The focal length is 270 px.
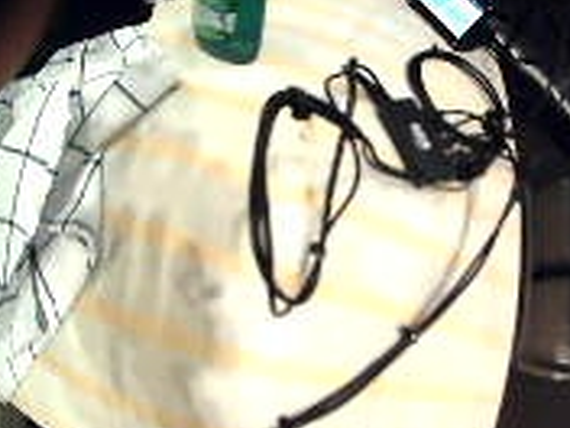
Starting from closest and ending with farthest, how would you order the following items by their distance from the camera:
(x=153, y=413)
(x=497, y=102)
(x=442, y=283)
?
(x=153, y=413) → (x=442, y=283) → (x=497, y=102)

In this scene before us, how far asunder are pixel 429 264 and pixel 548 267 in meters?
0.98

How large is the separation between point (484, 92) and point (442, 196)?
8.66 inches

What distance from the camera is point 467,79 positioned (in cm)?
28.5

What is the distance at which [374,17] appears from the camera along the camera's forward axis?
0.955 ft

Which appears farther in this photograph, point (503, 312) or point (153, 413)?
point (503, 312)

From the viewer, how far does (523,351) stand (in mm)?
616

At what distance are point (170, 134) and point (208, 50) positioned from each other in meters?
0.10

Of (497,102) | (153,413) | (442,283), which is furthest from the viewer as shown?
(497,102)

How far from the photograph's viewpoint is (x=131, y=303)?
0.17 m

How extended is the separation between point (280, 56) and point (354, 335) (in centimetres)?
26.6

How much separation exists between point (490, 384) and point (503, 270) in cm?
12.8

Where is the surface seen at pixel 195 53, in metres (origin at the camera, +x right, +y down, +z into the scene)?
(-0.096, -0.165, 0.236)

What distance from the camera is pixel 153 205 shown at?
18.9 cm

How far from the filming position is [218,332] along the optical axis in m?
0.17

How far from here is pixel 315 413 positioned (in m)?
0.15

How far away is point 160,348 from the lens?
0.529 feet

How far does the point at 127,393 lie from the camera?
14.7 centimetres

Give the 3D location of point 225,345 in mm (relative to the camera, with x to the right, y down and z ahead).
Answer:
(-44, 89, 168)

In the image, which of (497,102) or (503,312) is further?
(497,102)

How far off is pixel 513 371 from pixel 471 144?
1067 millimetres

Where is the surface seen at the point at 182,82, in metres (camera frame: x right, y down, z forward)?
(-0.099, -0.124, 0.223)

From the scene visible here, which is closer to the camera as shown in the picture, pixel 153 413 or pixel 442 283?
pixel 153 413
